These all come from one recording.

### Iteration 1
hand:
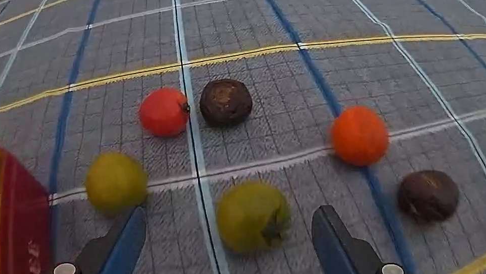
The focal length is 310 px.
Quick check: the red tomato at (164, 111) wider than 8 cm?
No
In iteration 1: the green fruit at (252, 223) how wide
Around 3.8 cm

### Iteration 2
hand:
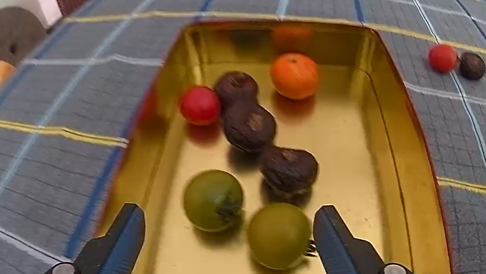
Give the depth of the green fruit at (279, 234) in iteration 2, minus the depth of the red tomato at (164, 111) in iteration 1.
-4.3 cm
